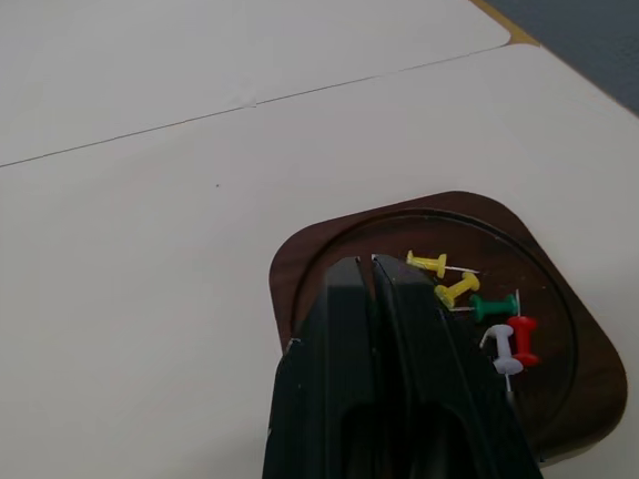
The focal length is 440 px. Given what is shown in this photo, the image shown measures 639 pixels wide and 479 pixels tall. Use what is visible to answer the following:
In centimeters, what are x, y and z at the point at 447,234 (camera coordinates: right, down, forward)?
(5.2, -0.2, 17.6)

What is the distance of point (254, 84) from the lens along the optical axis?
260 millimetres

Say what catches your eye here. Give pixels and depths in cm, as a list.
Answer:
- small plastic-headed pushpins (476,304): 15.4 cm
- dark reddish-brown rounded-square tray (577,381): 13.7 cm

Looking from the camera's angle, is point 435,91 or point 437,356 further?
point 435,91

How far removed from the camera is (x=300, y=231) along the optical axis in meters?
0.179

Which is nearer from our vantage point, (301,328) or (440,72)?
(301,328)

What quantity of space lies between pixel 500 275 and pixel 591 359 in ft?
0.131

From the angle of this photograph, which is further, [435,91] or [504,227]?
[435,91]

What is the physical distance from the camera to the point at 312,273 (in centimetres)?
16.9

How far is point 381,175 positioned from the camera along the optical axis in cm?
20.0

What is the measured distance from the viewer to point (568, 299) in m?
0.155

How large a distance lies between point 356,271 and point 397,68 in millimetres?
214

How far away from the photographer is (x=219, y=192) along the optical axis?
20.2 cm

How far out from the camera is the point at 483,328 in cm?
15.1

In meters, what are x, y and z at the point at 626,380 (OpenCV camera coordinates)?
(0.096, 0.044, 0.136)

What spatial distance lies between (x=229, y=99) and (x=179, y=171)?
0.209 ft

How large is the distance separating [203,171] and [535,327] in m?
0.159

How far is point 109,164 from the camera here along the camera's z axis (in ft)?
0.728
